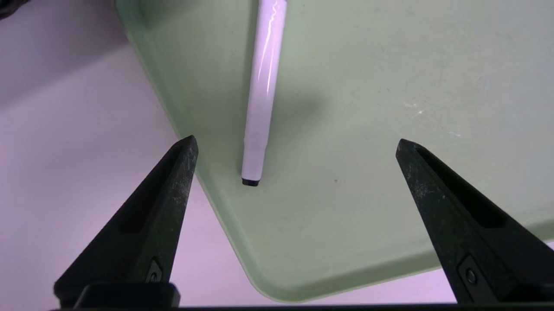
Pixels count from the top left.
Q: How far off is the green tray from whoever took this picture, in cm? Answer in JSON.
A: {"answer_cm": 20.9}
